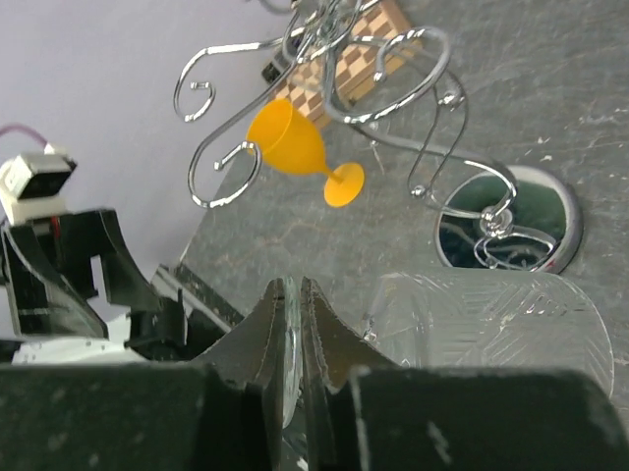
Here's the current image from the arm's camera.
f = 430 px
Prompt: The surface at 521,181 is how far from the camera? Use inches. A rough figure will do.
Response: roughly 18 inches

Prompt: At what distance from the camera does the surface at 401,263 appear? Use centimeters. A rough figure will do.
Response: roughly 53 centimeters

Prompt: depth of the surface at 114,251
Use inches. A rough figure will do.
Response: roughly 17 inches

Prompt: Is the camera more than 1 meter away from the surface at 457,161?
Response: no

